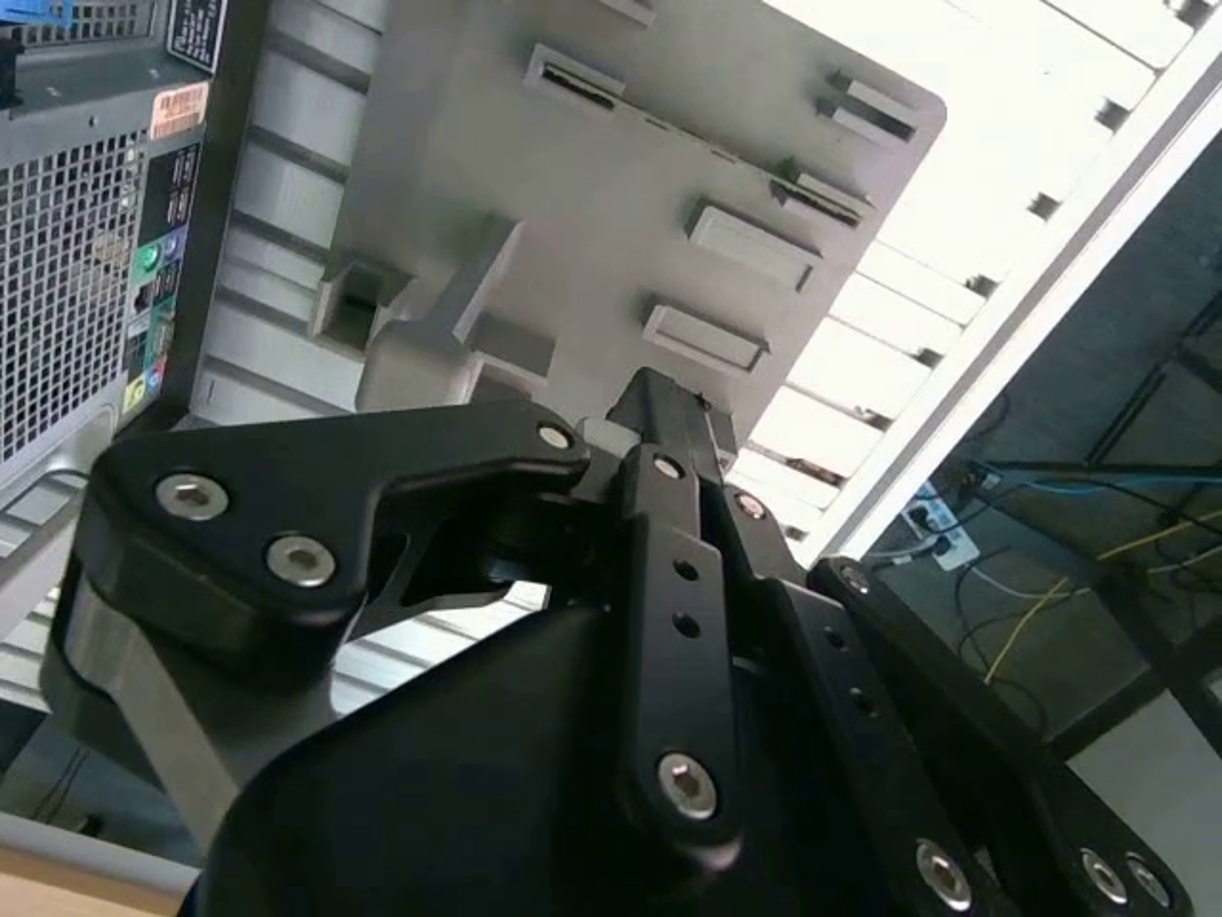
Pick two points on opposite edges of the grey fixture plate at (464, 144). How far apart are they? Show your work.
Real size ≈ 21.4 cm
Opposite edges: (381, 57), (831, 299)
Apparent size = √((831 − 381)² + (299 − 57)²) = 511 px
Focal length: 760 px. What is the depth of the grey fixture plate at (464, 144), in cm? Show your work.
Depth = focal length × real size ÷ apparent size = 760 × 21.4 ÷ 511 = 31.8 cm
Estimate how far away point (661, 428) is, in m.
0.14
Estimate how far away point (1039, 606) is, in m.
1.47
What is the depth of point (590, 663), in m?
0.09
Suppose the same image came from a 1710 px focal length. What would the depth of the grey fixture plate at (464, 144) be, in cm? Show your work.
Depth = focal length × real size ÷ apparent size = 1710 × 21.4 ÷ 511 = 71.6 cm
